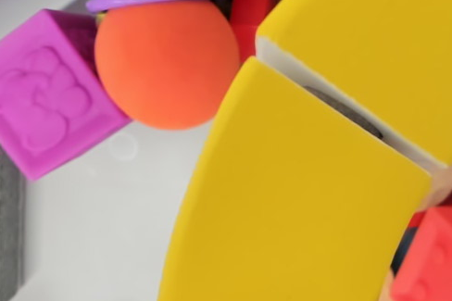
- If the segmented yellow banana toy seen at (296, 213) were picked up and set down at the orange ball seen at (166, 63), which way would it have moved across the image: left or right?
- Left.
- So if the segmented yellow banana toy seen at (296, 213) were to go to where the magenta cube seen at (42, 92) is, what's that move in the camera's left/right, up/down and forward/back? A rough figure will do.
- Left: 11 cm, up: 5 cm, forward: 12 cm.
- From the camera's point of view, does the orange ball seen at (166, 63) need to move closer or farther to get to the segmented yellow banana toy seen at (296, 213)?
- Closer.
- Is the orange ball seen at (166, 63) narrower than a width of 10 cm? Write 1 for yes and 0 for no.
- 1
- which way does the orange ball seen at (166, 63) move in the image to get to the segmented yellow banana toy seen at (296, 213), up or down?
- Down.
